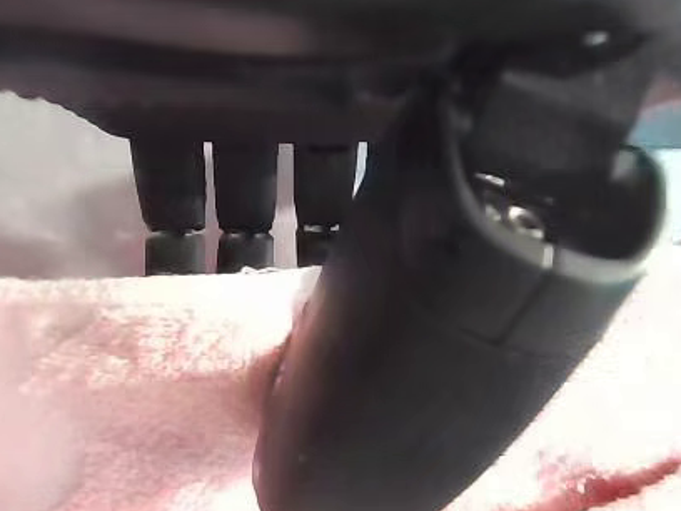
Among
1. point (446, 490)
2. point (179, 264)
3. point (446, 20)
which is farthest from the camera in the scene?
point (179, 264)

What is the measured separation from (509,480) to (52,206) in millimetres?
165

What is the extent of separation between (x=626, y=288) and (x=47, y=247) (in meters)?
0.18

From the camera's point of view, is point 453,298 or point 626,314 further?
point 626,314

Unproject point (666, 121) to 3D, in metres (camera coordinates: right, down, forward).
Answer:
(0.116, -0.048, 0.192)

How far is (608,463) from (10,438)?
0.457 feet

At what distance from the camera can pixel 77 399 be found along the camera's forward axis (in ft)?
0.36

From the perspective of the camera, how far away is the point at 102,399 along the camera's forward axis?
11.0 cm

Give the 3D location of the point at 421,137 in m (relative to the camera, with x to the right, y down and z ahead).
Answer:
(0.008, -0.012, 0.051)

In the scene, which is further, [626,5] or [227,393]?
[227,393]

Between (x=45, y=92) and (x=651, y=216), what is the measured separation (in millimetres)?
80

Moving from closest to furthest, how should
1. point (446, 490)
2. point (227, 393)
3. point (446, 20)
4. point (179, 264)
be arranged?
1. point (446, 20)
2. point (446, 490)
3. point (227, 393)
4. point (179, 264)

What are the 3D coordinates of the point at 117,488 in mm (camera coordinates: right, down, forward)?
(-52, 54, 112)

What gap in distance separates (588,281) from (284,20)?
38mm

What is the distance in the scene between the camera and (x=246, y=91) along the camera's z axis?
60 mm

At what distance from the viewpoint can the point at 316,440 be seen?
7.4cm

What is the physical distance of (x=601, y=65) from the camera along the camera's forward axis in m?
0.05

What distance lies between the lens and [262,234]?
13.9 cm

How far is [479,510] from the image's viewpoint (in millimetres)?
111

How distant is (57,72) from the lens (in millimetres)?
67

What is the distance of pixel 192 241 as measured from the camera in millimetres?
139

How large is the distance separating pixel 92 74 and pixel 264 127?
0.03 metres

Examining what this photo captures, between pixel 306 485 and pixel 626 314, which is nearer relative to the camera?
pixel 306 485
